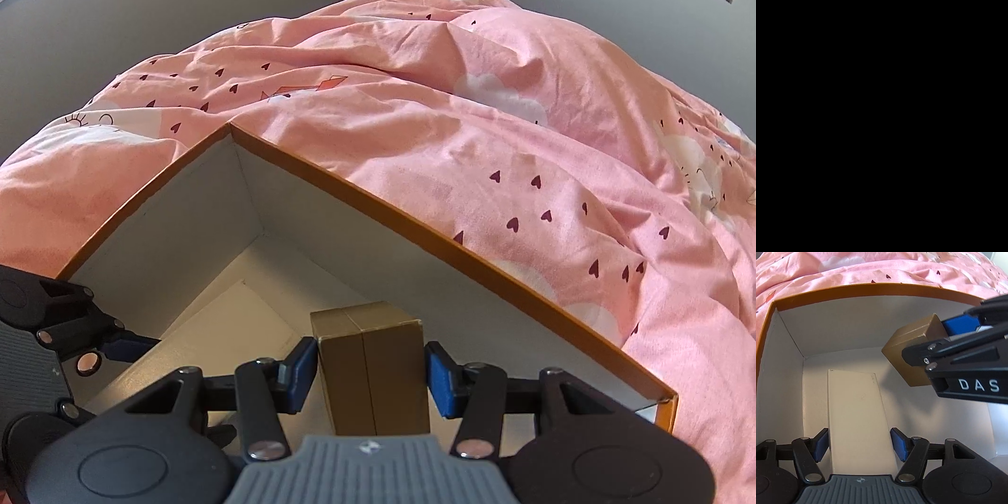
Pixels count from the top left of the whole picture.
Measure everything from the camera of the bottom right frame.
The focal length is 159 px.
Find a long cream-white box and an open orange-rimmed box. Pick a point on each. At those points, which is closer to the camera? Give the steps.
Long cream-white box: pixel (857, 417), depth ≈ 13.3 cm
Open orange-rimmed box: pixel (760, 370), depth ≈ 10.8 cm
Compare the depths: 10.8 < 13.3
Closer to the camera: open orange-rimmed box
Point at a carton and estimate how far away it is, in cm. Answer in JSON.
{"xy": [898, 355], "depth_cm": 15.4}
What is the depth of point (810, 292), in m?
0.131
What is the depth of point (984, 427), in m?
0.193
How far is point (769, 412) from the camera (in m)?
0.116
